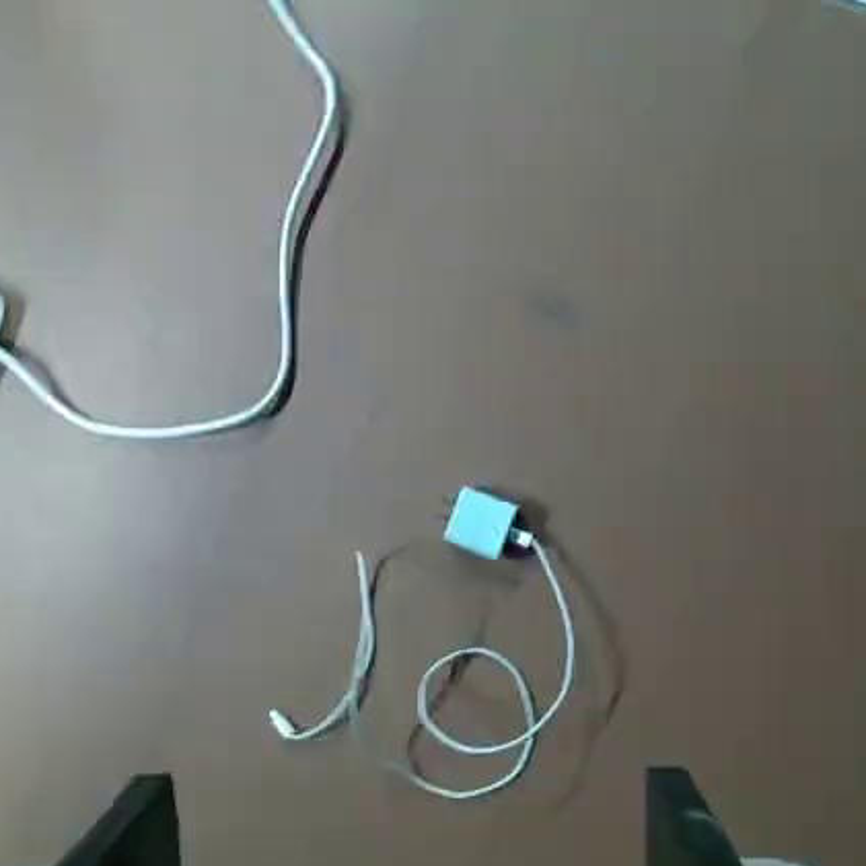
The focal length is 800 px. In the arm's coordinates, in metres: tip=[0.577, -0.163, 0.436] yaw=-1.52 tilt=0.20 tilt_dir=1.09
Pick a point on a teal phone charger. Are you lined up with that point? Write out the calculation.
Teal phone charger: at (484, 523)
Going straight down, the gripper lands at: (553, 561)
Offset right in the image ≈ -0.048 m
Offset up in the image ≈ 0.029 m
Image right, in the arm's axes = (cos(yaw), sin(yaw)) = (cos(-1.52), sin(-1.52)) = (0.051, -0.999)
Image up, in the arm's axes = (-sin(yaw), cos(yaw)) = (0.999, 0.051)
Move = offset right · image right + offset up · image up = -0.048 · (0.051, -0.999) + 0.029 · (0.999, 0.051) = (0.027, 0.049) m
Goal = tip + move = (0.577, -0.163) + (0.027, 0.049) = (0.604, -0.114) m
Length of the move = √(0.027² + 0.049²) = 0.056 m
Lined up (within 0.02 m)? 0.056 ≥ 0.02, so no
